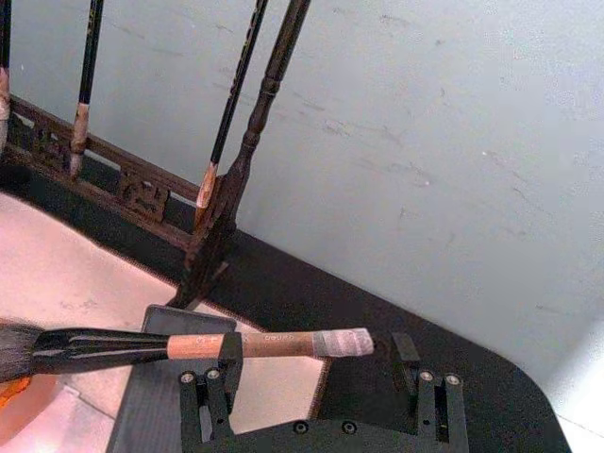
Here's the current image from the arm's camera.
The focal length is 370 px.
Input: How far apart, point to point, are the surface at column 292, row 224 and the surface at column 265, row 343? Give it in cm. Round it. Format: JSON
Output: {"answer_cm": 28}
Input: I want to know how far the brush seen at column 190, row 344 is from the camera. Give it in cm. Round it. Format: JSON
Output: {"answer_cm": 21}
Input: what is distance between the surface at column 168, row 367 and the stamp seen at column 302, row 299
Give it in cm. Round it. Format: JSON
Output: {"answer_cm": null}
